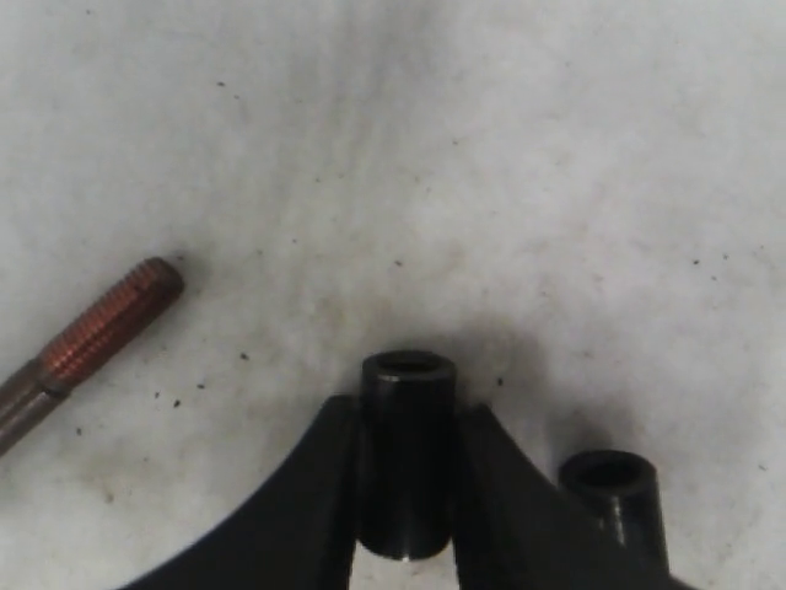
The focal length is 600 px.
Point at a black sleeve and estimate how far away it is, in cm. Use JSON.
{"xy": [408, 473], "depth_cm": 10.3}
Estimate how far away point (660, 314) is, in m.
0.123
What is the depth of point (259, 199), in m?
0.117
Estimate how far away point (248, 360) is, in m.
0.121
